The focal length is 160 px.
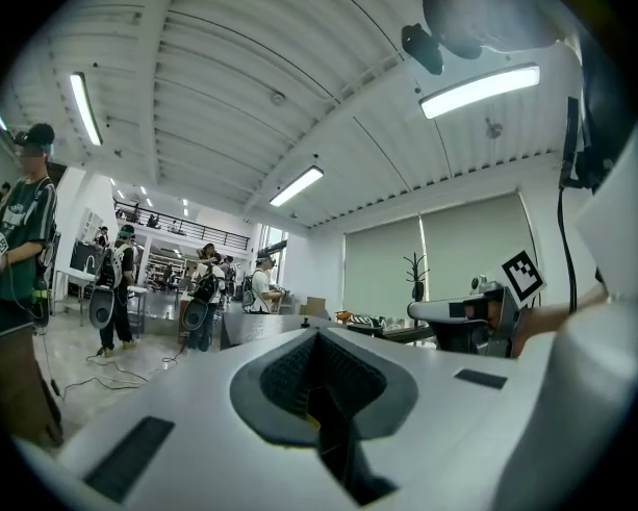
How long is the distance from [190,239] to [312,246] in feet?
12.288

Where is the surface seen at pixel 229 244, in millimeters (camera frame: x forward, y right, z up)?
(4587, -2858, 360)

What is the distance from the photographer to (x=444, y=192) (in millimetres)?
2024

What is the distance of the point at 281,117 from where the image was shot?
1.330 m

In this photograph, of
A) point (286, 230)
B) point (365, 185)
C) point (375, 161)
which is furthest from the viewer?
point (286, 230)

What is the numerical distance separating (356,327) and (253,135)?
2.210 m

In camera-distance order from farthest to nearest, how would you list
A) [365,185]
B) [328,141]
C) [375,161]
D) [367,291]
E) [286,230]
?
[286,230]
[367,291]
[365,185]
[375,161]
[328,141]

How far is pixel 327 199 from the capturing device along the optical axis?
290.5cm

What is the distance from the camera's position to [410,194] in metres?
2.441

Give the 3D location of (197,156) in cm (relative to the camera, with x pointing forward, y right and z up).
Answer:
(175.4, -183.3, 149.5)

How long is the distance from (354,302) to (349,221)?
1.741 meters

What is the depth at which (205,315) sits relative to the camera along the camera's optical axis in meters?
2.010

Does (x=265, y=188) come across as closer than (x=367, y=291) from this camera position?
Yes

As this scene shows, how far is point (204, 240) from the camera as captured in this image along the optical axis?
4176 mm

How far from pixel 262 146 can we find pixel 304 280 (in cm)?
322.1

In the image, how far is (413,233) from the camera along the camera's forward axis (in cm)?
258.9

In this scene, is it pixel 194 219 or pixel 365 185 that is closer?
pixel 365 185

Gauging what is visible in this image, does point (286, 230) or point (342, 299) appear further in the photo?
point (286, 230)

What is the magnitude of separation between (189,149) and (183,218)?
3.207 meters

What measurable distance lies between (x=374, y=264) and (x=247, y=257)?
3.895 meters

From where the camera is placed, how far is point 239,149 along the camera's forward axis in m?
1.737

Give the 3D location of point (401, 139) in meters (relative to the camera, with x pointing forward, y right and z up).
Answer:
(1.497, 0.991, 1.373)

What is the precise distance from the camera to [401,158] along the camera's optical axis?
5.850 ft
